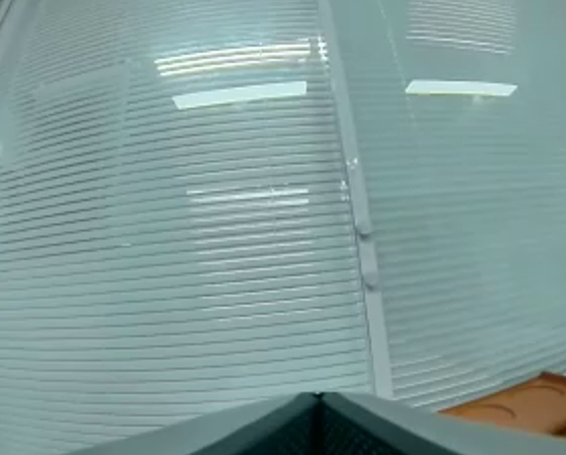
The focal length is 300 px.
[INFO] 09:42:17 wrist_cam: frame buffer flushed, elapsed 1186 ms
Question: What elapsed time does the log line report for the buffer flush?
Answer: 1186 ms

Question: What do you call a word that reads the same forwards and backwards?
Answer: A word that reads the same in both directions is called a palindrome.

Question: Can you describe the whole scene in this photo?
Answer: The view is filled by pale, horizontally slatted panels behind a glossy, glass-like surface, with bright strip-shaped reflections near the top. A light-coloured upright frame divides the panels. Part of a grey and black device shows at the bottom edge, with an orange object at the bottom right.

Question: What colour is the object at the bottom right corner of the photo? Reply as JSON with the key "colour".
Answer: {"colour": "orange"}

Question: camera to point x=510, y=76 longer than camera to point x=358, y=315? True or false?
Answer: True

